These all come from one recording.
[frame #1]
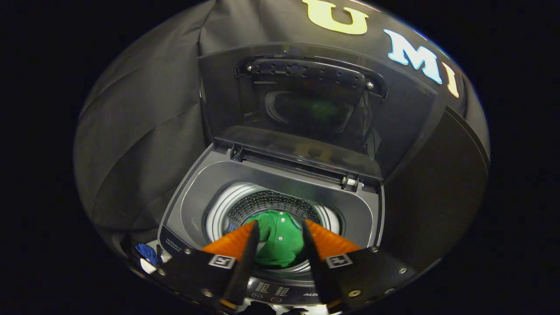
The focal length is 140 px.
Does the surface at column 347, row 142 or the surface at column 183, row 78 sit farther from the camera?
The surface at column 183, row 78 is the farther one.
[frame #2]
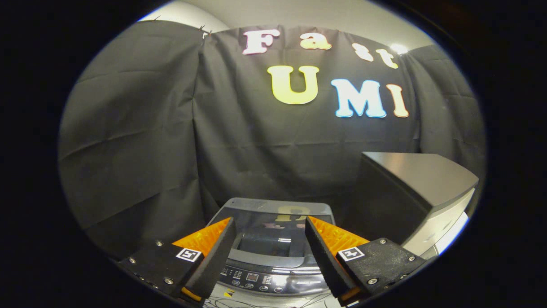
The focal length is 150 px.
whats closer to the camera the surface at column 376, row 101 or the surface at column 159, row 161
It looks like the surface at column 159, row 161 is nearer.
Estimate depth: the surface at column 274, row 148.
Estimated at 87.4 cm.
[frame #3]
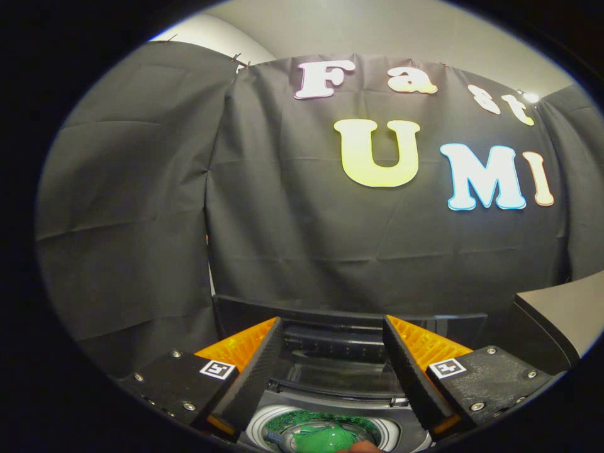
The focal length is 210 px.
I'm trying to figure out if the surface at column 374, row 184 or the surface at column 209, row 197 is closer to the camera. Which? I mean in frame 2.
The surface at column 374, row 184 is nearer.
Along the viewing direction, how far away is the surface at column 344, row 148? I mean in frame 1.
Estimated at 21.7 cm.
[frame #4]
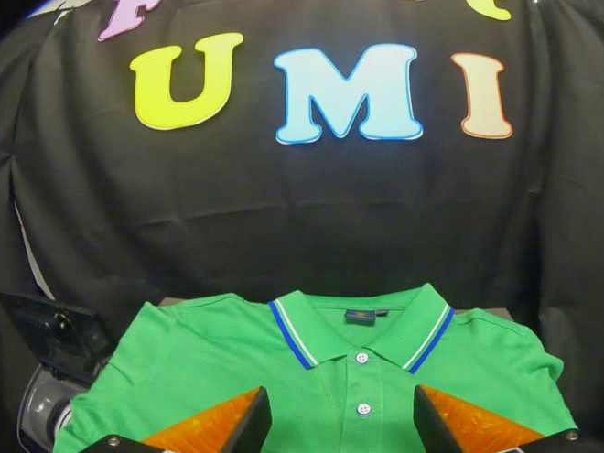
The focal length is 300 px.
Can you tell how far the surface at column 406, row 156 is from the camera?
Estimated at 68.3 cm.
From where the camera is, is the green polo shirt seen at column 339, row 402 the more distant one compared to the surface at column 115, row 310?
no
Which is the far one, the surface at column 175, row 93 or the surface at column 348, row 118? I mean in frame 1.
The surface at column 175, row 93, it's more distant.
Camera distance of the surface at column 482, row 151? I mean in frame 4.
Roughly 65.1 cm.
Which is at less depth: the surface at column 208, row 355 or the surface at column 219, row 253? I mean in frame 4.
It's the surface at column 208, row 355.
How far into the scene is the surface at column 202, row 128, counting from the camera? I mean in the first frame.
Depth: 62.0 cm.
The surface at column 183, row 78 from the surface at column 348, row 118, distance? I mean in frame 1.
Close to 65.1 cm.
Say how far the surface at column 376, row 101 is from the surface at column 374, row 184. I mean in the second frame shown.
81.7 cm
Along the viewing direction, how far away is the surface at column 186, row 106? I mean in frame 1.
Roughly 48.0 cm.
